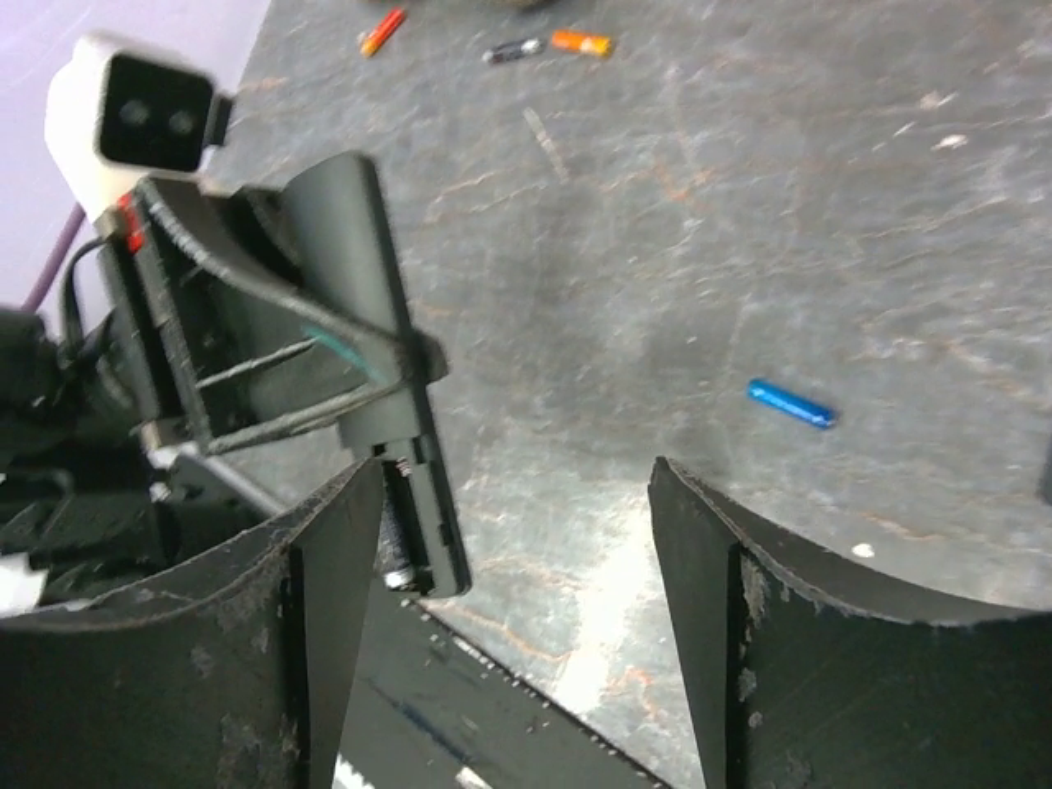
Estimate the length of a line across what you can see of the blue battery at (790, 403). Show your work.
Physical size ≈ 4.4 cm
Opposite edges: (749, 386), (835, 422)
Size in pixels = √((835 − 749)² + (422 − 386)²) = 93 px
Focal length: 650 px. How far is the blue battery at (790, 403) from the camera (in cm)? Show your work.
Distance = focal length × physical size / size in pixels = 650 × 4.4 / 93 = 30.8 cm
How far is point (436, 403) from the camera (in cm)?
43.7
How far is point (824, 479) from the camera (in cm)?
31.3
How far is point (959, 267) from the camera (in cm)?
30.0
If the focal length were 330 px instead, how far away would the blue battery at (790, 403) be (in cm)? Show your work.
Distance = focal length × physical size / size in pixels = 330 × 4.4 / 93 = 15.6 cm
